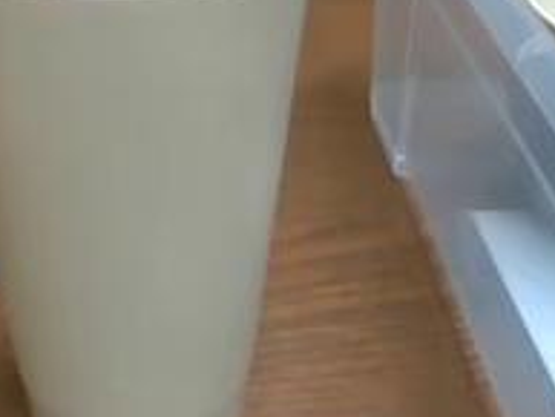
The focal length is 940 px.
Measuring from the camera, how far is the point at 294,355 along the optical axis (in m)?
0.338

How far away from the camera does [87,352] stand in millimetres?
243

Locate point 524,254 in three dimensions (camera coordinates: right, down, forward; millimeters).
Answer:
(72, 14, 277)

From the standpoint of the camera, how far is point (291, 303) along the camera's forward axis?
0.362 meters

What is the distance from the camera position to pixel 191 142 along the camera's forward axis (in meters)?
0.204

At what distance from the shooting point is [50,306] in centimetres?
23.6

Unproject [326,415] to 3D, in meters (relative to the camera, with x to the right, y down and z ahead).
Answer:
(0.016, 0.070, 0.315)

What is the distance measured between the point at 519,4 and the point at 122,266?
0.436 ft

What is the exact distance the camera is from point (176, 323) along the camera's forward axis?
23.8 centimetres

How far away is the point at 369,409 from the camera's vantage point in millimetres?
318

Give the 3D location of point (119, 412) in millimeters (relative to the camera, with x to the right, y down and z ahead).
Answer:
(-44, 57, 256)

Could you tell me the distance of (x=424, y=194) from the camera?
399 millimetres

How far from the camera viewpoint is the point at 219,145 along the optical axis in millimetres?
209
